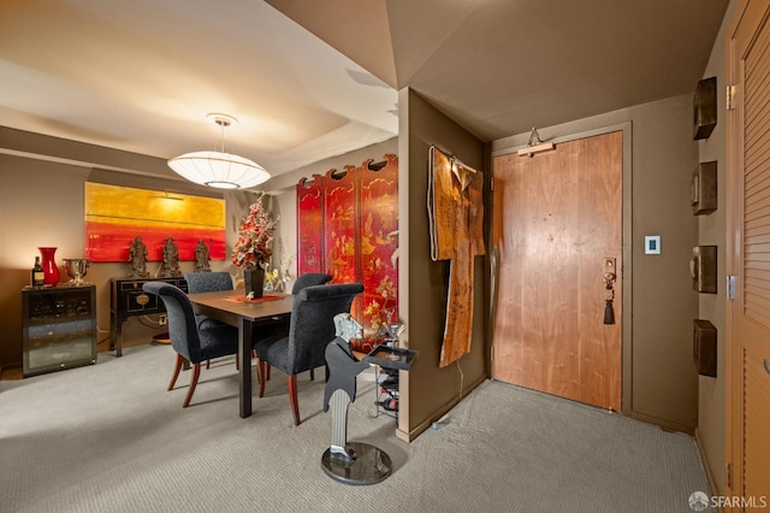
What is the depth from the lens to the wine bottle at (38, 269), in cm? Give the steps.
Edge pixels: (38, 255), (38, 286)
Physical size across the line of sight ≈ 31.9 cm
Size in the image = 286 - 255 = 31 px
Focal length ≈ 310 px
Distance = focal length * physical size / size in the image = 310 * 31.9 / 31 = 319.0 cm
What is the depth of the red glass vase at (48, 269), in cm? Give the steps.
Edge pixels: (47, 246), (52, 286)
Physical size across the line of sight ≈ 42.2 cm
Size in the image = sqrt((52 - 47)^2 + (286 - 246)^2) = 40 px
Distance = focal length * physical size / size in the image = 310 * 42.2 / 40 = 327.1 cm
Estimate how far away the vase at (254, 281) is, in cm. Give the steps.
Edge pixels: (254, 268), (254, 298)
Physical size across the line of sight ≈ 28.5 cm
Size in the image = 298 - 268 = 30 px
Distance = focal length * physical size / size in the image = 310 * 28.5 / 30 = 294.5 cm
